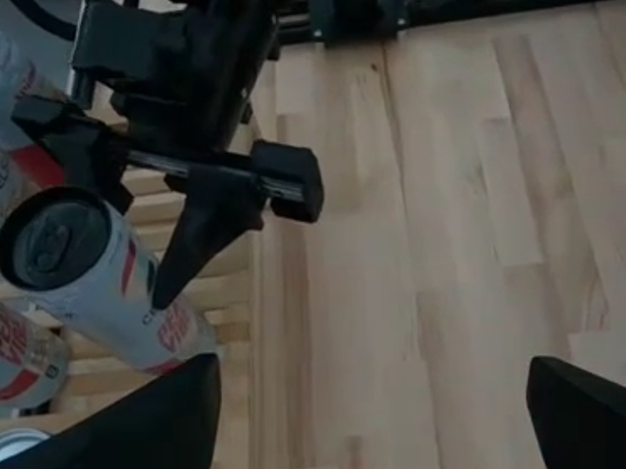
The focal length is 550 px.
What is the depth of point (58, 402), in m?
0.37
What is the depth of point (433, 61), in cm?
67.9
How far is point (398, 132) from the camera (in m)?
0.64
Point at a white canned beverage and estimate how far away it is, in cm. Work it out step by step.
Pixel: (73, 258)
Endpoints: (77, 328), (141, 247)
Apparent span = sqrt((141 - 77)^2 + (328 - 247)^2) = 103 px
Actual span ≈ 4.7 cm
Depth = focal length * actual span / apparent span = 550 * 4.7 / 103 = 25.1 cm
